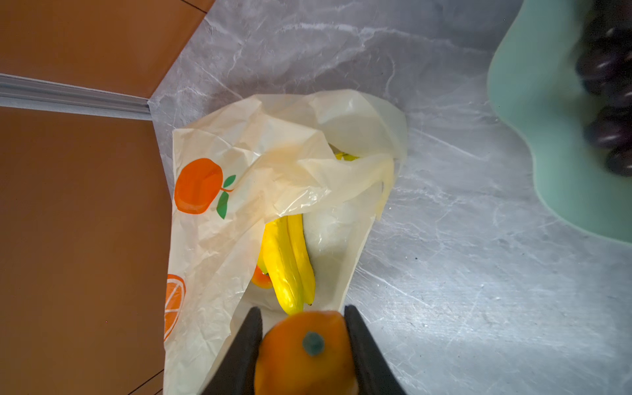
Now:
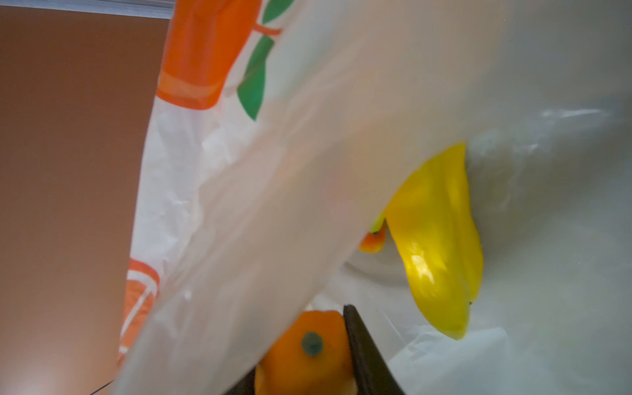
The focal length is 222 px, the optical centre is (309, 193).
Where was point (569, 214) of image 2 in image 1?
[335, 256]
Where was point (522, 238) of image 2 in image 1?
[326, 269]
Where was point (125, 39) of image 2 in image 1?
[78, 131]
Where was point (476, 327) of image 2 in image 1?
hidden
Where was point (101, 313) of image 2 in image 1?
out of view
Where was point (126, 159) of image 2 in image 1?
[57, 233]
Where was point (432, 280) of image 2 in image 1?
[283, 289]
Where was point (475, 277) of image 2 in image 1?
[309, 289]
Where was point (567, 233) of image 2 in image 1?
[337, 264]
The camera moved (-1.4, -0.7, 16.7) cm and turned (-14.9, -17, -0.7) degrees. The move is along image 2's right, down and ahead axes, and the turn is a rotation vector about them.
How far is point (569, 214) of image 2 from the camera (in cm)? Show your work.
Match in image 1: (335, 256)
Lens distortion: small
With the camera's turn undone = (335, 256) rotated by (14.9, 17, 0.7) degrees = (404, 200)
Parallax in x = 404 - 569 = -165 px
Pixels from centre = 404 - 309 = 95 px
Depth = (focal length * move right - pixels from centre * move ahead) / parallax = (222 * (-1.4) - 95 * 16.7) / (-165) = (-310.8 - 1586.5) / (-165) = -1897.3 / (-165) = 11.5 cm
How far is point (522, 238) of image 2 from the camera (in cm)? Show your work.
Match in image 1: (326, 269)
Lens distortion: small
With the camera's turn undone = (326, 269) rotated by (14.9, 17, 0.7) degrees = (393, 212)
Parallax in x = 393 - 522 = -129 px
Pixels from centre = 393 - 309 = 84 px
Depth = (focal length * move right - pixels from centre * move ahead) / parallax = (222 * (-1.4) - 84 * 16.7) / (-129) = (-310.8 - 1402.8) / (-129) = -1713.6 / (-129) = 13.3 cm
